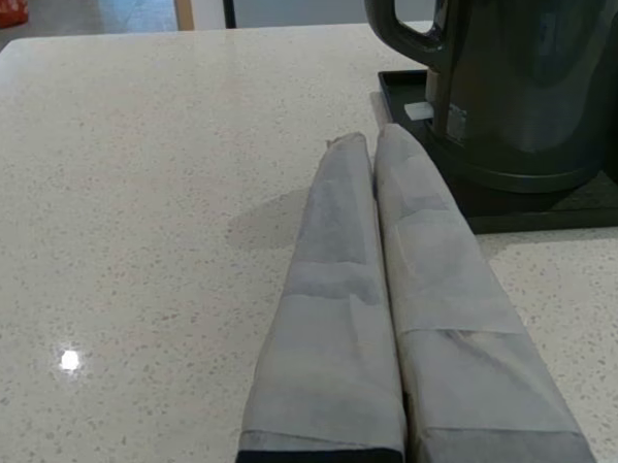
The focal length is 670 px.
**Question:** From the camera's point of view, is the black kettle tray at <577, 209> more than 1 m away?
**Answer:** no

**Question:** What's the z-distance of the spot at pixel <487, 125> from the camera? I need it in m. Roughly is fine.
**Answer:** approx. 0.49 m

**Question:** Between the spot at pixel <487, 125> and the black kettle tray at <577, 209>, what's the distance? I need it in m. Roughly is fine.
**Answer:** approx. 0.09 m

**Question:** The spot at pixel <539, 317> from the spot at pixel <506, 140>, distance? I need it in m. Roughly is fine.
**Answer:** approx. 0.14 m

**Question:** Can you tell how far the spot at pixel <506, 140> is from the camera? I need it in m. Roughly is fine.
**Answer:** approx. 0.49 m

**Question:** camera to the spot at pixel <179, 105> distance pls
I need it in m. Roughly is fine.
**Answer:** approx. 0.65 m

**Question:** Range to the spot at pixel <539, 317>? I need it in m. Roughly is fine.
**Answer:** approx. 0.41 m

**Question:** How far into the scene is the spot at pixel <183, 306>, counting from the camera? I need it in m. Roughly is fine.
**Answer:** approx. 0.42 m

